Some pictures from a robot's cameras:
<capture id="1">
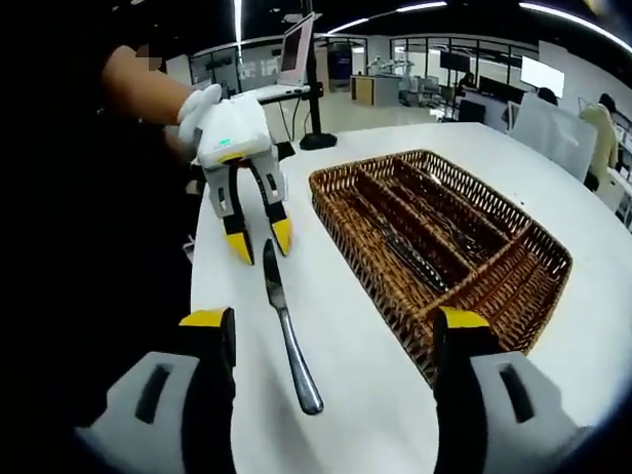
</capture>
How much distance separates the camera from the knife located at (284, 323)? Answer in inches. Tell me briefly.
The depth is 8.3 inches.
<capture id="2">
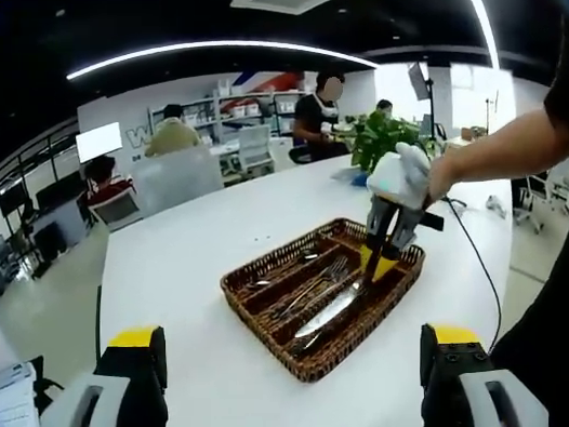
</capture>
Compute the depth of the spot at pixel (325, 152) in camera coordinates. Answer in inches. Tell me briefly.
Maybe 67.9 inches.
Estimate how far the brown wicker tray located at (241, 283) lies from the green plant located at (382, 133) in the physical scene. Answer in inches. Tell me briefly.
Just about 27.2 inches.
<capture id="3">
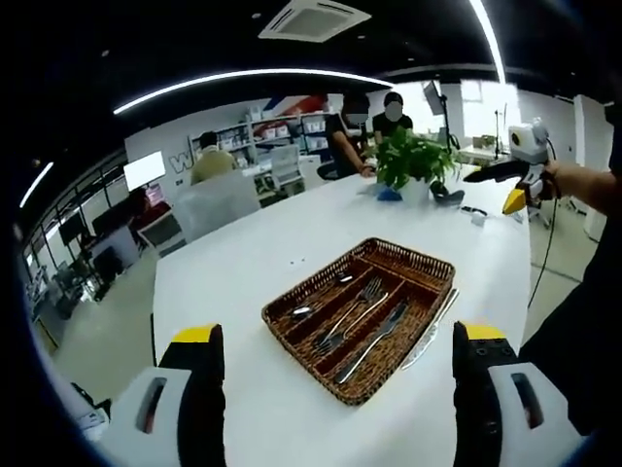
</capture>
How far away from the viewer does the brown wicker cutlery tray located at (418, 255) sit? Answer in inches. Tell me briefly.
18.1 inches from the camera.
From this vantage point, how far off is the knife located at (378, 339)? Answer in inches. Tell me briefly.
It's roughly 13.0 inches from the lens.
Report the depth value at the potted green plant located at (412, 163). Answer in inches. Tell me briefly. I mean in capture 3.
27.6 inches from the camera.
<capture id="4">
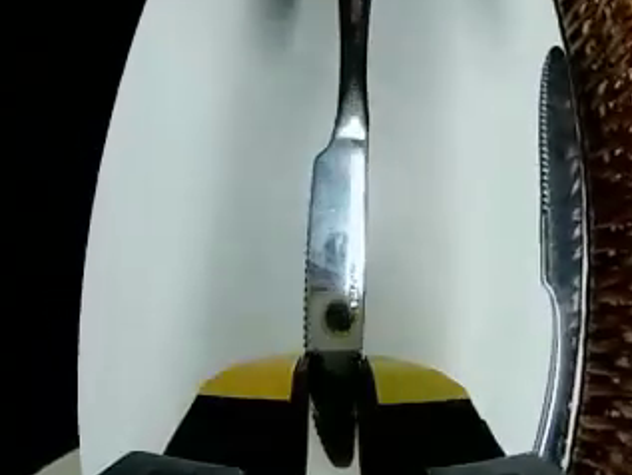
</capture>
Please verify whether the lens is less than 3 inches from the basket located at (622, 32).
no
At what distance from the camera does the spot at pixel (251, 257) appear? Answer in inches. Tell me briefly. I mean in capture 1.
10.5 inches or so.
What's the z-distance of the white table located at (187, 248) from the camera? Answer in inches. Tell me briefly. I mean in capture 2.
25.0 inches or so.
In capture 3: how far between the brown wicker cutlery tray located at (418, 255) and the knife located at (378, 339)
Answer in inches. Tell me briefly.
Looks like 9.0 inches.
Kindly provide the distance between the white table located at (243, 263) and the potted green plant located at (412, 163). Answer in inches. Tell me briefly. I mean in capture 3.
Estimated: 27.7 inches.
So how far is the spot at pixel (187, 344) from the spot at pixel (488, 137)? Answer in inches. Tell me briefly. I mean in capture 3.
Close to 178.3 inches.
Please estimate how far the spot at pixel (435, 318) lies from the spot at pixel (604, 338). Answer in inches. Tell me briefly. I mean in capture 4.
Somewhere around 2.7 inches.
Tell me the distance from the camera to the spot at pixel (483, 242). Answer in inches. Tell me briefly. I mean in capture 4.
Its depth is about 5.9 inches.
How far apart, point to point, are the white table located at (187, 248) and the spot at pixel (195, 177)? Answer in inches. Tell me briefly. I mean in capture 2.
Approximately 23.9 inches.
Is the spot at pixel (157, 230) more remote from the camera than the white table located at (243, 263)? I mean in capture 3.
yes
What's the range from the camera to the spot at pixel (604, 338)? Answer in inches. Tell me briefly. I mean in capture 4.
About 5.2 inches.
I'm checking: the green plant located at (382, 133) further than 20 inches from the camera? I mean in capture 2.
yes
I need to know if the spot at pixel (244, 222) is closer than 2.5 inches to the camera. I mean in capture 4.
no
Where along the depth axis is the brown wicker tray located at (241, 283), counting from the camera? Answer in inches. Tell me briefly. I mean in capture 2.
Estimated at 17.4 inches.
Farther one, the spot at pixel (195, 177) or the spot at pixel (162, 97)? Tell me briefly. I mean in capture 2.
The spot at pixel (162, 97).
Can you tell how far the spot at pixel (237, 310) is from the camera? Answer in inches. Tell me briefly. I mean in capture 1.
8.9 inches from the camera.
